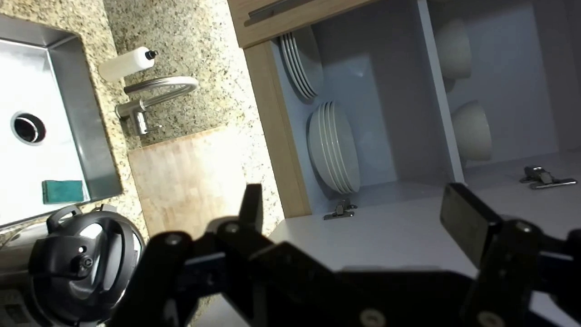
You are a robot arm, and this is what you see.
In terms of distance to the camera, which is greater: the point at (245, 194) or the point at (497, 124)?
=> the point at (497, 124)
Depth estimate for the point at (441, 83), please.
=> 65.5cm
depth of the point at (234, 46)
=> 100.5cm
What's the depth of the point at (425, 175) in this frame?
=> 87.6cm
